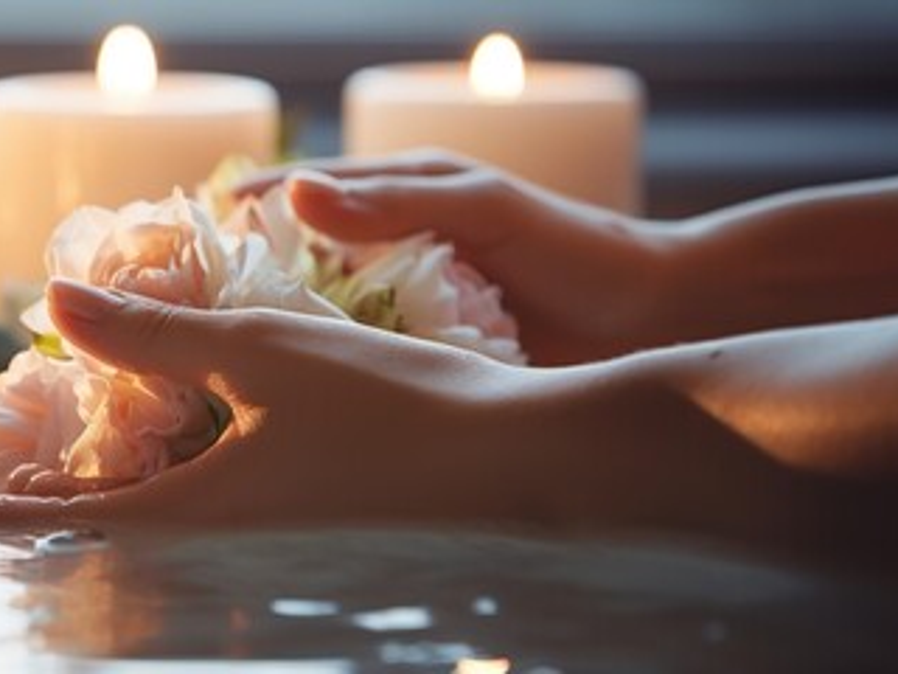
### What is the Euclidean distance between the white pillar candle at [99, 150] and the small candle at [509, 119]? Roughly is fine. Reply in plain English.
Around 12 centimetres.

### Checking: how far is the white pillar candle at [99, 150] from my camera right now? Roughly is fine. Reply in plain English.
Somewhere near 114 centimetres.

